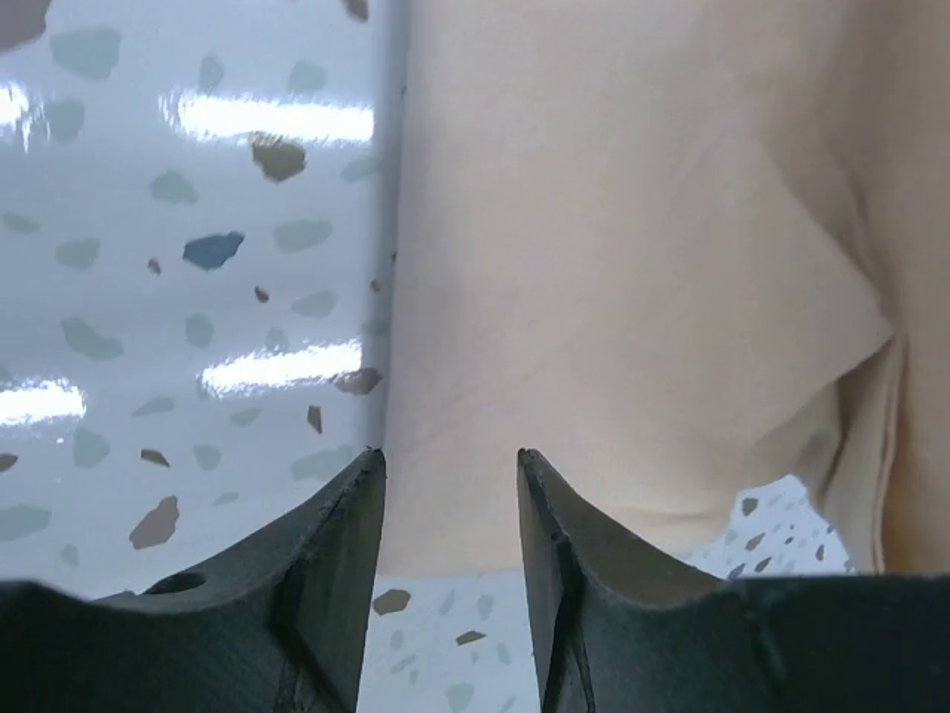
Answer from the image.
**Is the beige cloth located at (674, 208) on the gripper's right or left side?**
Right, that's it.

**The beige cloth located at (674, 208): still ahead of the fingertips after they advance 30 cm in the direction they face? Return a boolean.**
false

